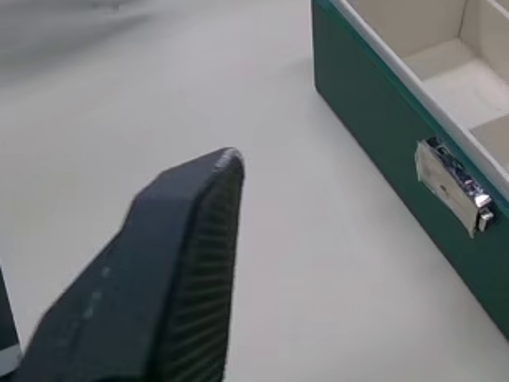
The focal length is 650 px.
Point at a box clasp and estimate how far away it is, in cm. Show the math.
Pixel: (438, 169)
Edge pixels: (417, 146), (488, 224)
Apparent size = sqrt((488 - 417)^2 + (224 - 146)^2) = 105 px
Real size: about 3.8 cm
Distance from the camera = focal length * real size / apparent size = 650 * 3.8 / 105 = 23.5 cm
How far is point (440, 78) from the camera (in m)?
0.322
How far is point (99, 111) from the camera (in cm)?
31.4
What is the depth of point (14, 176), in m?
0.287
